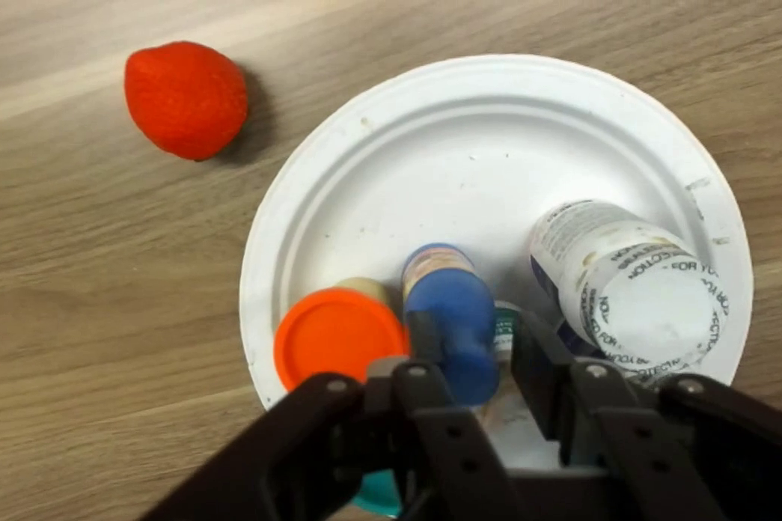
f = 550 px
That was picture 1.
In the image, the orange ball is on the left.
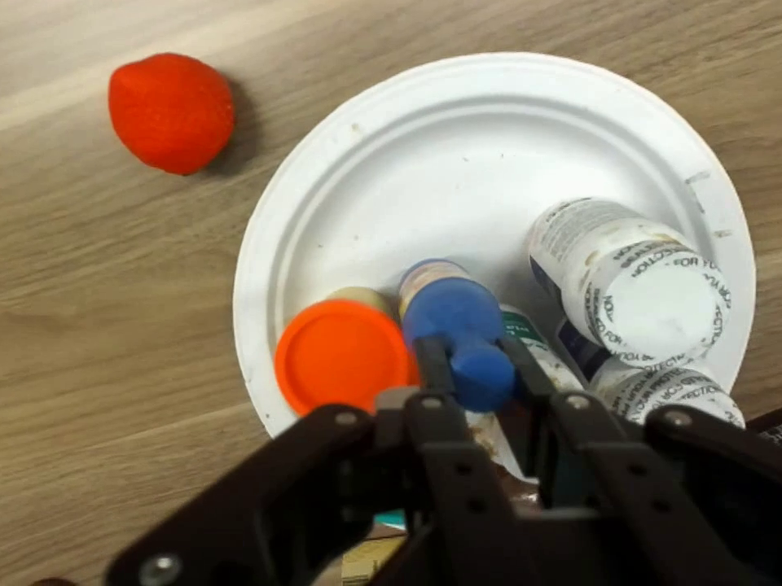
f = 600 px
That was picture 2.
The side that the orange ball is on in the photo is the left.
